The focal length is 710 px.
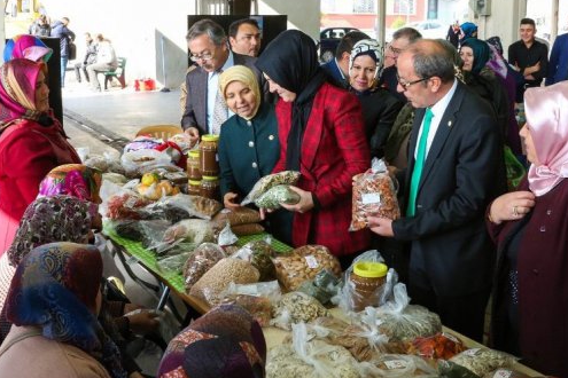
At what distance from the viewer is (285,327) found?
7.33 feet

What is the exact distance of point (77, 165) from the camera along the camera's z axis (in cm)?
289

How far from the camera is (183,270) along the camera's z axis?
286cm

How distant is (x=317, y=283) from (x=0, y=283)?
103cm

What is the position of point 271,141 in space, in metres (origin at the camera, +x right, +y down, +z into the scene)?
(-0.06, -0.22, 3.23)

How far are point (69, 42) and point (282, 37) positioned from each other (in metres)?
15.9

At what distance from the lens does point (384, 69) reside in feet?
15.7

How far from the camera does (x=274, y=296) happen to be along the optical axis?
94.6 inches

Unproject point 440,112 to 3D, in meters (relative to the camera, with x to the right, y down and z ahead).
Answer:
(0.59, -0.29, 2.64)

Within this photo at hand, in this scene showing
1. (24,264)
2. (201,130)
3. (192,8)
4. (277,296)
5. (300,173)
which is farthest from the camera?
(192,8)

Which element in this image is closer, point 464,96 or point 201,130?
point 464,96

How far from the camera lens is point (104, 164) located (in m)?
4.26

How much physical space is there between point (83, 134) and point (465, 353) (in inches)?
358

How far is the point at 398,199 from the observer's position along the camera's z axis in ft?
9.64

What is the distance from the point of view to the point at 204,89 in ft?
14.9

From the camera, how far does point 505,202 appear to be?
2.24 meters

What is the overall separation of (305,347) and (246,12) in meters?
14.9

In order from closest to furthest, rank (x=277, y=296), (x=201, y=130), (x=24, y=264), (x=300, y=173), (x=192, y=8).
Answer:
1. (x=24, y=264)
2. (x=277, y=296)
3. (x=300, y=173)
4. (x=201, y=130)
5. (x=192, y=8)

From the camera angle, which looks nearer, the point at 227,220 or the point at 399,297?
the point at 399,297

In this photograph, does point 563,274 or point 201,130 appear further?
point 201,130

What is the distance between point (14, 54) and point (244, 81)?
2.02 metres

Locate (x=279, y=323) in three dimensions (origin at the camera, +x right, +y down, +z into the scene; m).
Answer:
(-0.01, 0.42, 2.24)

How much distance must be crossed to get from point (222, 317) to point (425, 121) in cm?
163
